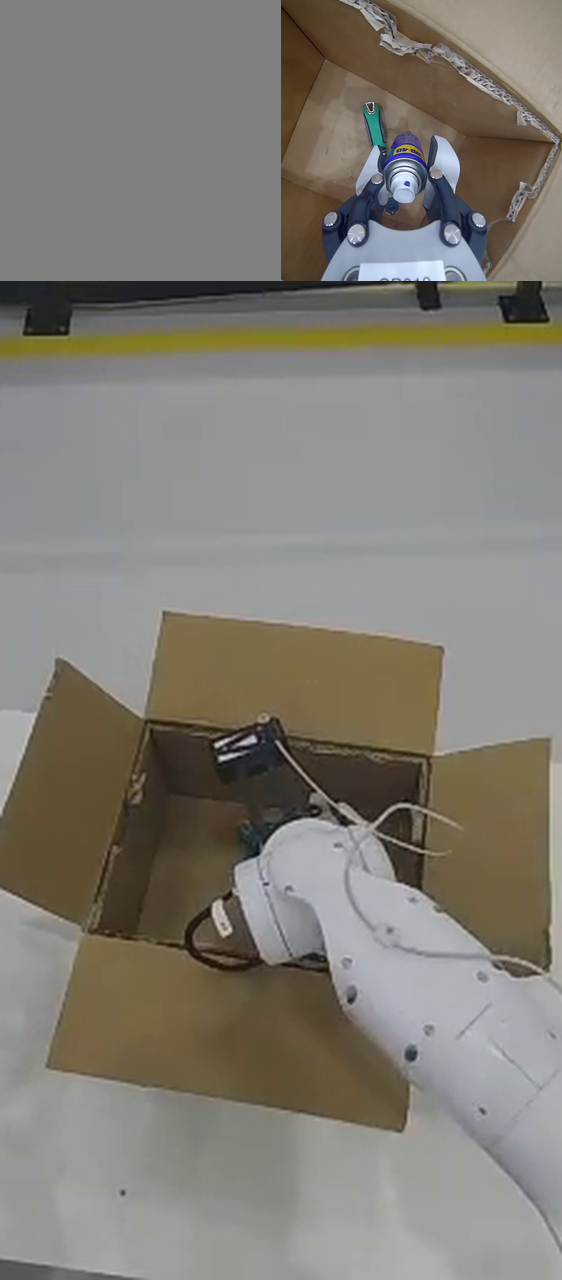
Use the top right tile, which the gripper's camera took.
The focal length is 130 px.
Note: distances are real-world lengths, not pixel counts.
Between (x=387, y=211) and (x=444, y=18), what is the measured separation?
0.879 ft

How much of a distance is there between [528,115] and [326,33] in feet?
0.676

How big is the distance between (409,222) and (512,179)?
0.210 metres

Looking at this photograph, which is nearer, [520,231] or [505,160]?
[520,231]

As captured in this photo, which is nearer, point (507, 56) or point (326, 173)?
point (507, 56)

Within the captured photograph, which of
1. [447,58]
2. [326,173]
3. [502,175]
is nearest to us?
[447,58]

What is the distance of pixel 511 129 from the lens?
15.1 centimetres

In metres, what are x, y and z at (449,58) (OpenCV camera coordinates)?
(0.019, -0.056, 0.088)

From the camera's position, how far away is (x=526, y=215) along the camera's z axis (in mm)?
131

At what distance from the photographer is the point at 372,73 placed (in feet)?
0.570

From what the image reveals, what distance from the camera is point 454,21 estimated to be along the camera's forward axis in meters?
0.080

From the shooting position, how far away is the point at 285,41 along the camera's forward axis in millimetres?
110

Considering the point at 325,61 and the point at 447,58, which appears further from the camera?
the point at 325,61

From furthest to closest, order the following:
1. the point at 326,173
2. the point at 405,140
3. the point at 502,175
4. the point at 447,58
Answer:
the point at 326,173 → the point at 502,175 → the point at 405,140 → the point at 447,58

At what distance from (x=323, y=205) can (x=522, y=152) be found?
0.981 feet

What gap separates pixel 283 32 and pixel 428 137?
9.41 inches

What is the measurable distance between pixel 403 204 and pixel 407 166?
20.1cm

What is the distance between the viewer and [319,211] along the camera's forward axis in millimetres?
181

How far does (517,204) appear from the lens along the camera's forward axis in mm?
138

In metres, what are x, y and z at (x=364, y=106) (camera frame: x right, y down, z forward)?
(-0.095, -0.053, 0.201)

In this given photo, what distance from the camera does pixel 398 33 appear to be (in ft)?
0.284

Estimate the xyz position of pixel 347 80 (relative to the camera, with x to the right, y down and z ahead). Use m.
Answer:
(-0.128, -0.101, 0.205)

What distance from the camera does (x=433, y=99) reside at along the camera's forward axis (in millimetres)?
174
